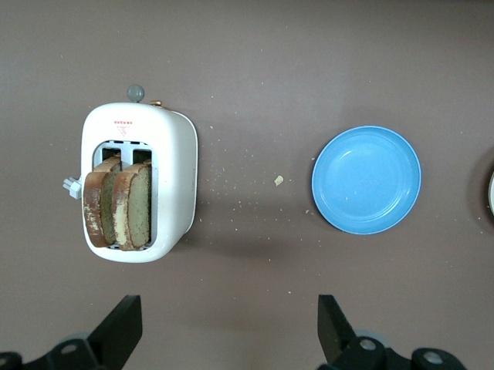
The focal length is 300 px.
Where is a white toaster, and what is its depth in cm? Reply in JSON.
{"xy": [174, 183], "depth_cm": 41.1}
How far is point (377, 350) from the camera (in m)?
0.10
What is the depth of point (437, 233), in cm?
57.6
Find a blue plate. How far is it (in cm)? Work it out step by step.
Location: (367, 179)
Opposite edges: (311, 180), (421, 180)
Size in the image = 421 - 311 = 110 px
Physical size ~ 20.0 cm
Depth = focal length * physical size / size in the image = 300 * 20.0 / 110 = 54.5 cm
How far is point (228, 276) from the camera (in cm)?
59.1
